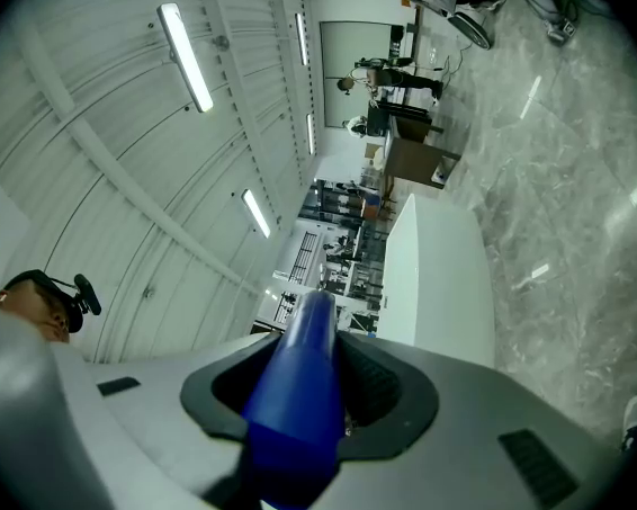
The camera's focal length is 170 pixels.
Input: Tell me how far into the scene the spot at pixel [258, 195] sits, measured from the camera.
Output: About 309.3cm
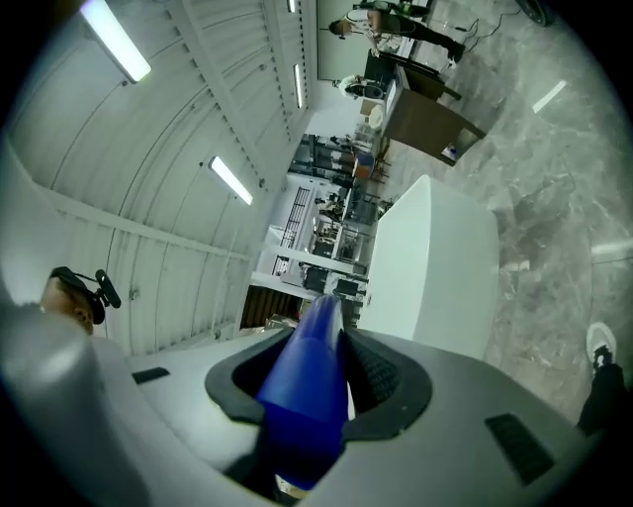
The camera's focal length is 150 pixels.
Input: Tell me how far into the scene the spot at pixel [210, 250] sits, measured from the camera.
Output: About 202.3cm
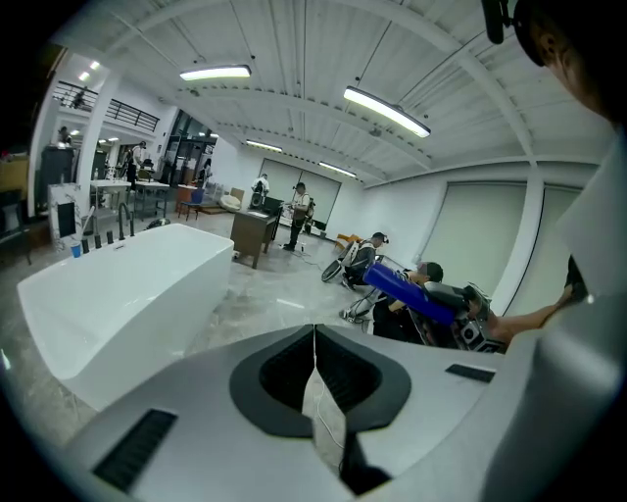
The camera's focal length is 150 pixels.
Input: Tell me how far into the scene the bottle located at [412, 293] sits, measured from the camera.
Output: About 19.9cm
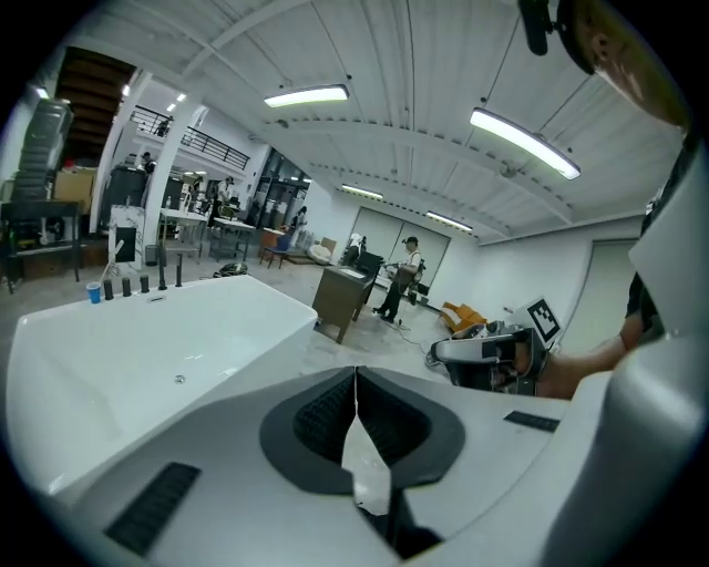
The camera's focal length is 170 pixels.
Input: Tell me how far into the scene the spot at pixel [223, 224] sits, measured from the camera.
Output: About 246.6cm
